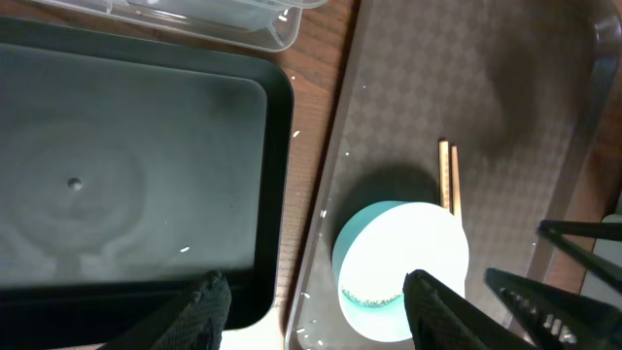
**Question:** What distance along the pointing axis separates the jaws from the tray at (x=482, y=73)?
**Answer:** approx. 23.7 centimetres

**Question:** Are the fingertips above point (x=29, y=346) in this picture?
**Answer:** yes

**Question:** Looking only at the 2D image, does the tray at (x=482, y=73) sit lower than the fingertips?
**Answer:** no

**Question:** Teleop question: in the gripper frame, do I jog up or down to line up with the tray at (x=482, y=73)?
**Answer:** up

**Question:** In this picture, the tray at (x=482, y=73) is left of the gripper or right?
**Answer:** right

